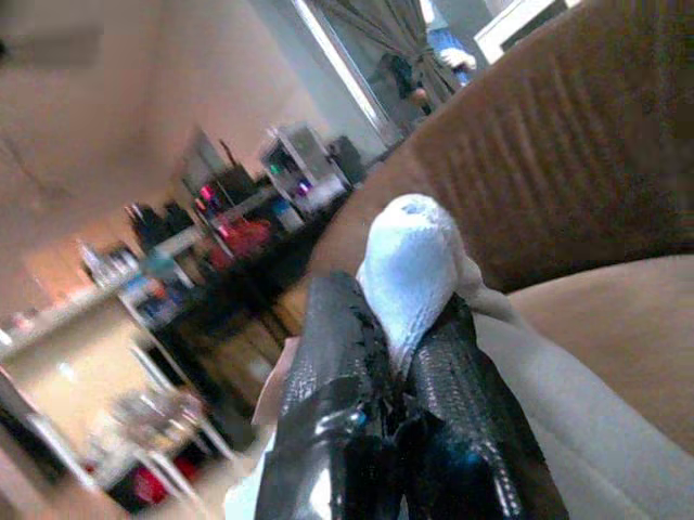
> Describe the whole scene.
A black gripper is in front of a brown sofa or armchair, with pale fabric around its fingers. Behind it is a tilted, blurry view of a room with a dark desk full of electronics and a lighter counter covered in assorted items. A window with a grey curtain is near the top.
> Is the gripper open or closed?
The gripper is closed, with pale cloth pinched at its fingertips.
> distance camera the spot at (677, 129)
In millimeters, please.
498 mm
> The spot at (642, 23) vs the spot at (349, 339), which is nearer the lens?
the spot at (349, 339)
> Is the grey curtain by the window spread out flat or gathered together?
The curtain is gathered together in folds.
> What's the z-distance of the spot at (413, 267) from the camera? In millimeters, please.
71 mm
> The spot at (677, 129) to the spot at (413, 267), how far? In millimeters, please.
583 mm
